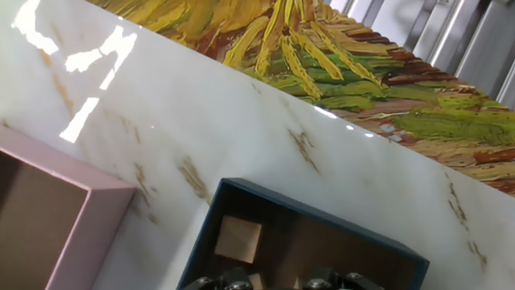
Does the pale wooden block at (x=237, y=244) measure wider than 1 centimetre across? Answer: Yes
